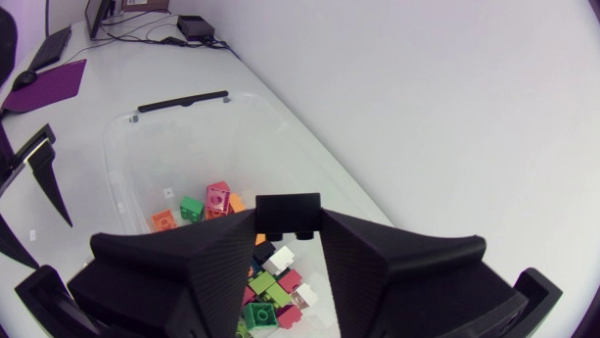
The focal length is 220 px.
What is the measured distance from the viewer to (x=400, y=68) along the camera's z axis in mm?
375

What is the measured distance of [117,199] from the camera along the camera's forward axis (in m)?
0.12

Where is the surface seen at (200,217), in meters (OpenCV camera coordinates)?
(-0.141, 0.072, 0.290)

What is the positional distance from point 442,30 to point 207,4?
1.08 m

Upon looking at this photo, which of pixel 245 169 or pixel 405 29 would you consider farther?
pixel 405 29

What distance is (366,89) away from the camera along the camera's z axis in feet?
1.46

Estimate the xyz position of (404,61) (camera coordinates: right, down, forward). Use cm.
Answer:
(20.7, -20.6, 36.3)

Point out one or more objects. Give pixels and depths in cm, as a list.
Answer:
- small black duplo brick (288,208): 10.3 cm

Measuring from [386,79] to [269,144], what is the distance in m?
0.30

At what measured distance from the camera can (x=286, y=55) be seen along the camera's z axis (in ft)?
1.89

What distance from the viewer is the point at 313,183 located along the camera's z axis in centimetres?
21.6

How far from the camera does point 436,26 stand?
0.29 meters

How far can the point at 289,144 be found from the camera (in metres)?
0.23

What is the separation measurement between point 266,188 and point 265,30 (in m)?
0.57

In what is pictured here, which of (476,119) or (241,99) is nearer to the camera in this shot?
(241,99)

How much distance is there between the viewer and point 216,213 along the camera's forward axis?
0.29m

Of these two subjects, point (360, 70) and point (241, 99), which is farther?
point (360, 70)

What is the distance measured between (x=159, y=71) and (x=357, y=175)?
2.046 feet
